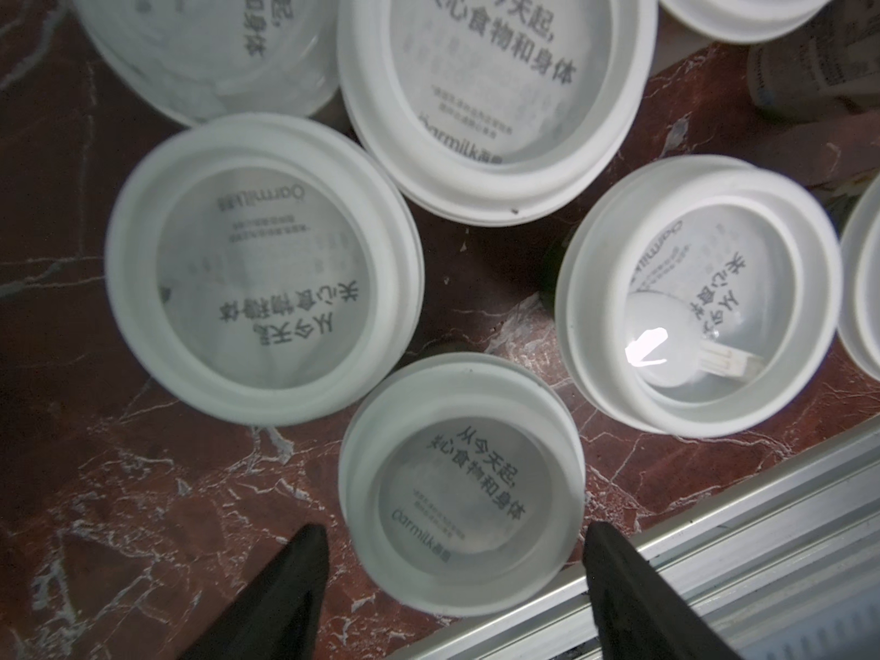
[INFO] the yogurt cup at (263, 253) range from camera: 0.092 m.
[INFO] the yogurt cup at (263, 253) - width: 0.069 m.
